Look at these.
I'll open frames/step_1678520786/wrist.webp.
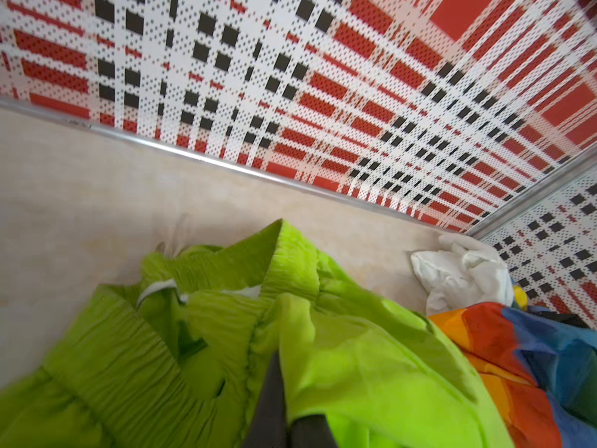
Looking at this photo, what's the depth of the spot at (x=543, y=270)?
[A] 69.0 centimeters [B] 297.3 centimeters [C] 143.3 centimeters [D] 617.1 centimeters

A

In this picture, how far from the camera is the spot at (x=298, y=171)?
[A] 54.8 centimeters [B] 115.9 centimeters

A

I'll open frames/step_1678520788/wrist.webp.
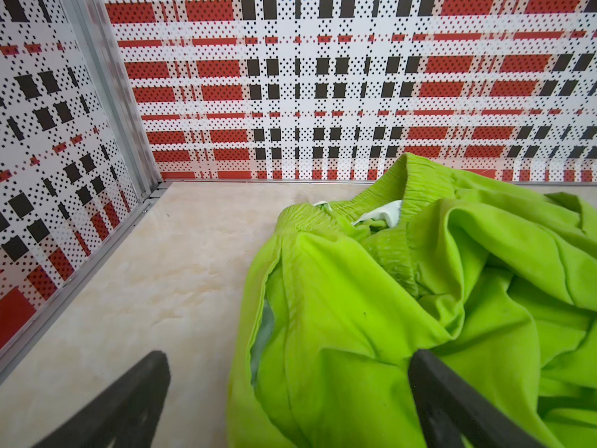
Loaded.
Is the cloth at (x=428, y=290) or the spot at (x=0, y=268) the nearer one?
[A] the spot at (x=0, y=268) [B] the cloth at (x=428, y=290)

B

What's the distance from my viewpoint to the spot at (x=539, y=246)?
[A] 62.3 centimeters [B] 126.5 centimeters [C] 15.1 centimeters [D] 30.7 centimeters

C

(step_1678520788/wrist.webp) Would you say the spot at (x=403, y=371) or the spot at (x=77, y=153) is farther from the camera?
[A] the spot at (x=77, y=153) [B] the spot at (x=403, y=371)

A

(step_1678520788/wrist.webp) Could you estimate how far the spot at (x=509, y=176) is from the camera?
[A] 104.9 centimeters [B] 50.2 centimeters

B

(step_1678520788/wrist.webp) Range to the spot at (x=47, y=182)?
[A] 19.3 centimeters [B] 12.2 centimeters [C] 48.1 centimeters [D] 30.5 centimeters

D

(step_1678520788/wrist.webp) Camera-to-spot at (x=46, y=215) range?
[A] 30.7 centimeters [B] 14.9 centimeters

A

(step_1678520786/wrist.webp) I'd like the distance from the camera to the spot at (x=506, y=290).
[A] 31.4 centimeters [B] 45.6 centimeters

B

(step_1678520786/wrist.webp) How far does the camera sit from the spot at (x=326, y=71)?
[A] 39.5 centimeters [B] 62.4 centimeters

A

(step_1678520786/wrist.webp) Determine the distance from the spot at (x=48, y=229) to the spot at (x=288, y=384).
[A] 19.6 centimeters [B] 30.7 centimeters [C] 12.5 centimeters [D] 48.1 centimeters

B

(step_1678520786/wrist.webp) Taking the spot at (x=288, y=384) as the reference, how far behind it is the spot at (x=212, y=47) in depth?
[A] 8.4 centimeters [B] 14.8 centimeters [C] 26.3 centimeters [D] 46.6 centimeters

C

